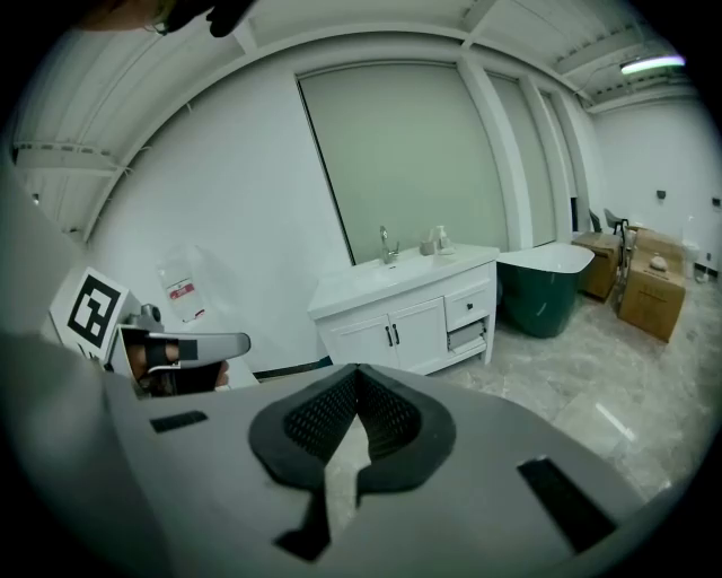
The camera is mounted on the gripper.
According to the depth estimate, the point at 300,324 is 1.3 metres from the camera.
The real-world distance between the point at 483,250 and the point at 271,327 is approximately 1.6 metres.
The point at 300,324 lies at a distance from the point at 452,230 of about 1.5 metres.
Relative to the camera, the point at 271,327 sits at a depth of 1.3 metres.
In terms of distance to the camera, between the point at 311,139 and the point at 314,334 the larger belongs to the point at 314,334.
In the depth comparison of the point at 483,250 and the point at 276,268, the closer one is the point at 483,250.
